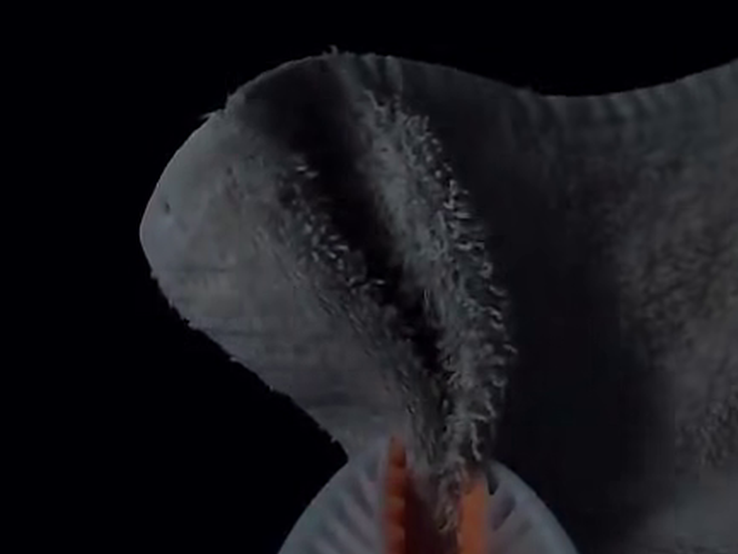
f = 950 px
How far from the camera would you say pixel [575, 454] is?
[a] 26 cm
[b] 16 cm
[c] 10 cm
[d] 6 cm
b
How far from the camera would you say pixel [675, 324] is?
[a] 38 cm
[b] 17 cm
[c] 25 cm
b
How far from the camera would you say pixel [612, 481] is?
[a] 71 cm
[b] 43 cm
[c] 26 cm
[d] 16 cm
d
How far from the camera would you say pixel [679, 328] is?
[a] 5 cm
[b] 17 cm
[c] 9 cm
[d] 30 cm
b
